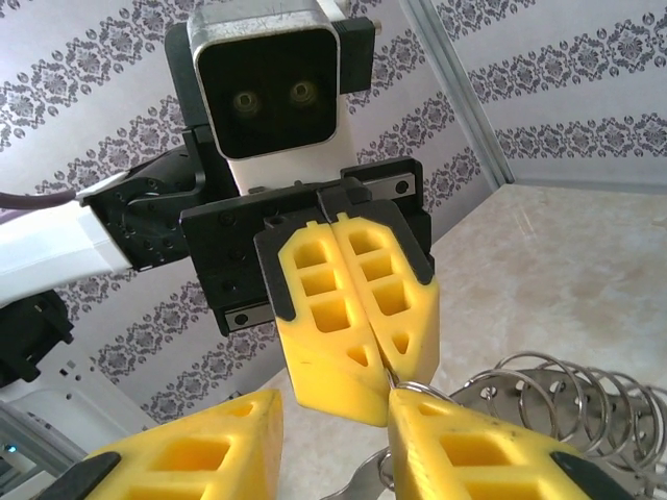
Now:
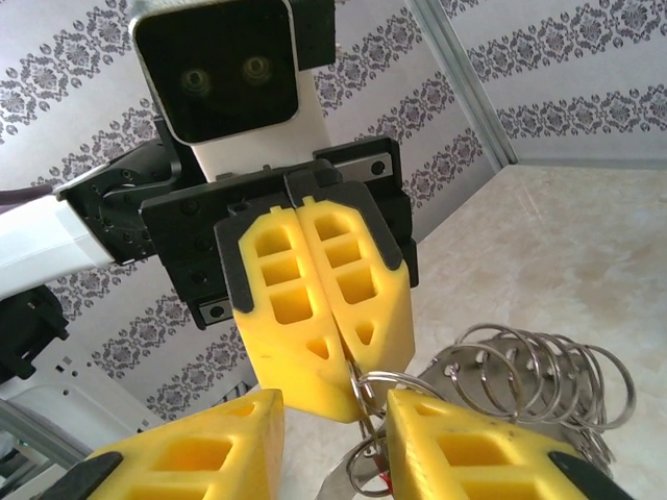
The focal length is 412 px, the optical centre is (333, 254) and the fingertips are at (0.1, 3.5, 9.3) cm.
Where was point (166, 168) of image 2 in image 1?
[190, 178]
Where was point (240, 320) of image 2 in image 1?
[283, 327]
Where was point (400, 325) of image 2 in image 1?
[433, 335]
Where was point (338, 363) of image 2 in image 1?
[376, 370]
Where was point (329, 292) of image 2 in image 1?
[366, 303]
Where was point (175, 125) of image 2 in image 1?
[222, 142]
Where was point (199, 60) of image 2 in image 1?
[250, 84]
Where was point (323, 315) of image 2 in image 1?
[361, 325]
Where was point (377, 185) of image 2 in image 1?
[400, 203]
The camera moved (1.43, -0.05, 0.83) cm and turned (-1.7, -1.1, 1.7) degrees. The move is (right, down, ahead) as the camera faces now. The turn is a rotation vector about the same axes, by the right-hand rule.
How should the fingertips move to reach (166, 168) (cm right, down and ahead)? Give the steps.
Match in image 1: (190, 178)
Lens distortion: small
With the camera's turn undone = (190, 178) rotated by (1.7, 1.1, -1.7) degrees = (196, 170)
Parallax in x = 196 − 166 = 30 px
Pixels from centre = 196 − 333 = -137 px
Depth = (focal length × move right − pixels from centre × move ahead) ÷ parallax = (412 × 1.43 − (-137) × 0.83) ÷ 30 = (589.16 − (-113.71)) ÷ 30 = 702.87 ÷ 30 = 23.4 cm
Right of the camera = (x − centre x) × depth ÷ focal length = (166 − 333) × 23.4 ÷ 412 = -9.5 cm
Down from the camera = (y − centre y) × depth ÷ focal length = (168 − 254) × 23.4 ÷ 412 = -4.9 cm
From the fingertips = (right, down, depth) − fingertips = (-9.5, -4.9, 23.4) − (0.1, 3.5, 9.3) = (-9.6, -8.4, 14.1) cm
Is that point where the fingertips would close? no
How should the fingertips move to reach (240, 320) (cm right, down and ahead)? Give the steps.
Match in image 1: (283, 327)
Lens distortion: small
With the camera's turn undone = (283, 327) rotated by (1.7, 1.1, -1.7) degrees = (293, 316)
Parallax in x = 293 − 240 = 53 px
Pixels from centre = 293 − 333 = -40 px
Depth = (focal length × move right − pixels from centre × move ahead) ÷ parallax = (412 × 1.43 − (-40) × 0.83) ÷ 53 = (589.16 − (-33.2)) ÷ 53 = 622.36 ÷ 53 = 11.7 cm
Right of the camera = (x − centre x) × depth ÷ focal length = (240 − 333) × 11.7 ÷ 412 = -2.6 cm
Down from the camera = (y − centre y) × depth ÷ focal length = (320 − 254) × 11.7 ÷ 412 = 1.9 cm
From the fingertips = (right, down, depth) − fingertips = (-2.6, 1.9, 11.7) − (0.1, 3.5, 9.3) = (-2.7, -1.6, 2.4) cm
Is that point where the fingertips would close? no
